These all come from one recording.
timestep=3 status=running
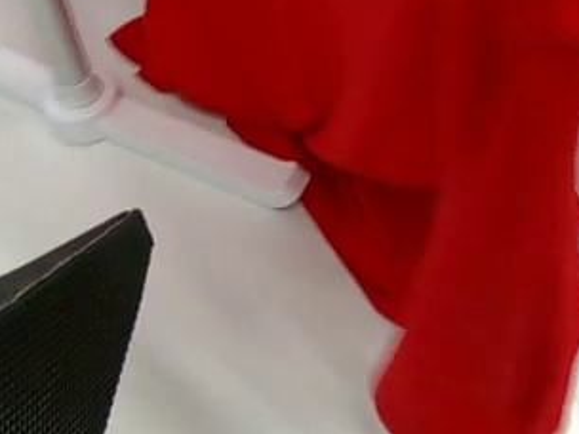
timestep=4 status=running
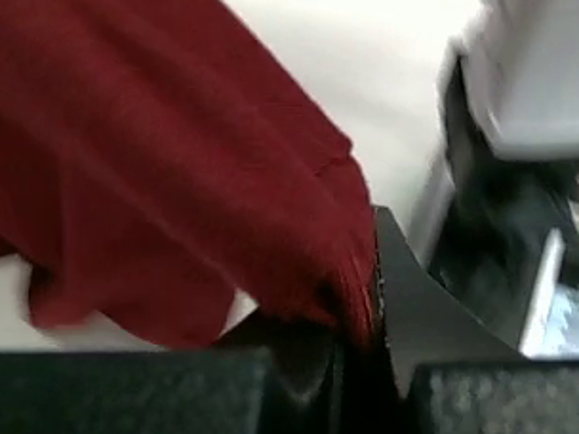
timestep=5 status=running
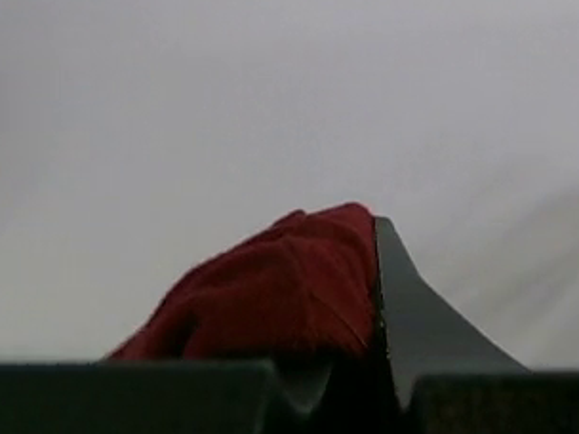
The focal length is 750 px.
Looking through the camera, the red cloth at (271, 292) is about 3.9 inches away.
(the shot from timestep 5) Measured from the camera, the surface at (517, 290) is 33.8 inches away.
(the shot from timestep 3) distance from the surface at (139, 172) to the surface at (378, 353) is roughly 8.6 inches
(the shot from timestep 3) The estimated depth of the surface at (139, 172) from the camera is 22.1 inches.
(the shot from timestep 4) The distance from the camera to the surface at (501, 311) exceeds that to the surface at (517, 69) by 5.9 inches.
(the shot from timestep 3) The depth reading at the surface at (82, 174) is 22.2 inches.
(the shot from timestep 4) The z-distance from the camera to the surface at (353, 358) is 3.3 inches.
